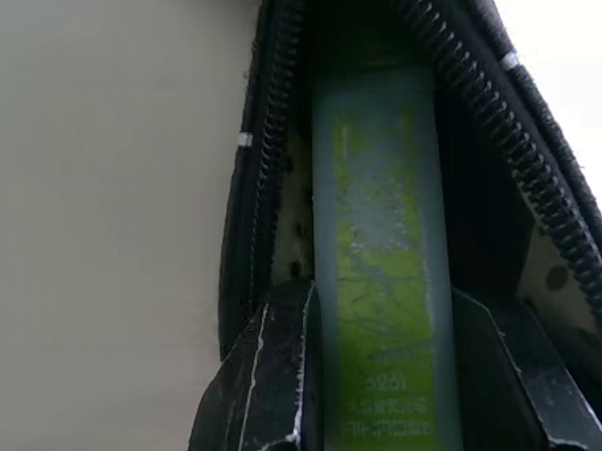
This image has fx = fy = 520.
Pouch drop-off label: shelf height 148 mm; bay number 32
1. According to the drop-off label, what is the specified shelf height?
148 mm
2. Work out how far the point at (396,266) is from the camera's viewpoint. Tell me briefly.
3.3 inches, roughly.
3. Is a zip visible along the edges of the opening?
Yes, a zip is visible.
4. Give me the range from the camera to the point at (450,319). Tell me briefly.
The depth is 3.2 inches.
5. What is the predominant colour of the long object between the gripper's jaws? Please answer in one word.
Green
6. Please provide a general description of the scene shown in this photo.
A long object with worn printed markings is positioned between the two dark jaws of a gripper. Around it is an open fabric pouch, which rests against a pale, plain background.
